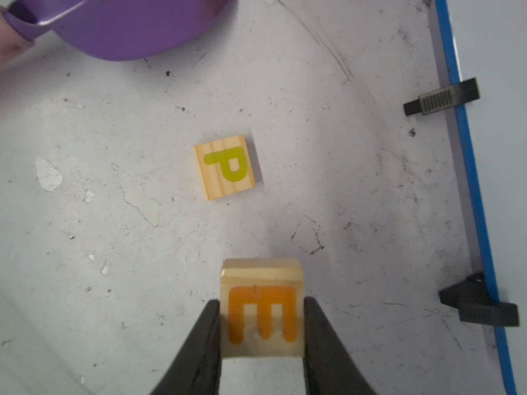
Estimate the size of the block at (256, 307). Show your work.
True span ≈ 2.8 cm
Edges: (220, 308), (302, 307)
Span in the image = √((302 − 220)² + (308 − 307)²) = 82 px
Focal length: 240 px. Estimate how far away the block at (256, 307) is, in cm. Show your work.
Distance from the camera = focal length × true span / span in the image = 240 × 2.8 / 82 = 8.2 cm
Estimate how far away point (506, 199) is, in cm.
16.6
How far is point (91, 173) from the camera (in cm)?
13.4
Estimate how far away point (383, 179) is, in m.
0.18
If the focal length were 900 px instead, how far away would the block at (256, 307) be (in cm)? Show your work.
Distance from the camera = focal length × true span / span in the image = 900 × 2.8 / 82 = 30.7 cm
